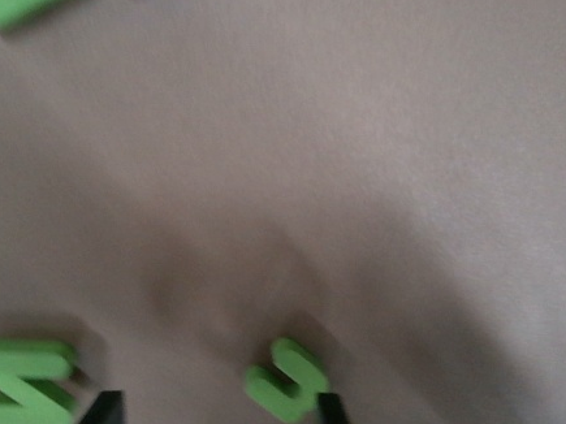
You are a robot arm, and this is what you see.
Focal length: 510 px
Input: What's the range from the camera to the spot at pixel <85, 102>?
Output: 14.2 cm
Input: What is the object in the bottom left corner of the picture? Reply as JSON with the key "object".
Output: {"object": "green letter-like shape"}
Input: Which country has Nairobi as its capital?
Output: Kenya
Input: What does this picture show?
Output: A close-up view of a plain greyish-brown surface with a few green letter-like shapes near the edges, dark gripper tips at the bottom and soft shadows.
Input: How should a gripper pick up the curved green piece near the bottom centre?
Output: Grip gently by its side edges
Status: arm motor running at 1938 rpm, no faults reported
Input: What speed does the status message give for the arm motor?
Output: 1938 rpm
